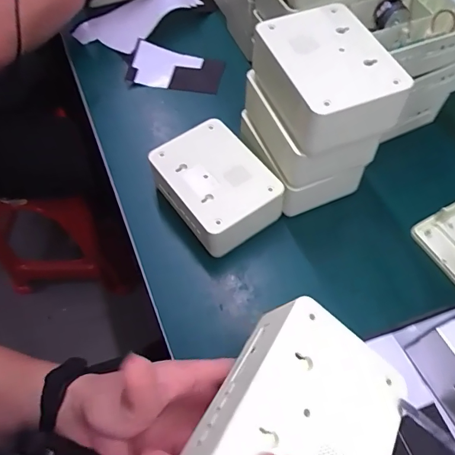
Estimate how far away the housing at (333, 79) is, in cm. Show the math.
Endpoints: (290, 14), (367, 137)
Physical size ≈ 14.7 cm
Apparent size = √((367 − 290)² + (137 − 14)²) = 145 px
Focal length ≈ 410 px
Distance from the camera = focal length × physical size / apparent size = 410 × 14.7 / 145 = 41.6 cm
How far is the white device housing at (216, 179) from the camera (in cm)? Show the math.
Endpoints: (180, 134), (258, 232)
Physical size ≈ 15.0 cm
Apparent size = √((258 − 180)² + (232 − 134)²) = 125 px
Distance from the camera = focal length × physical size / apparent size = 410 × 15.0 / 125 = 49.2 cm
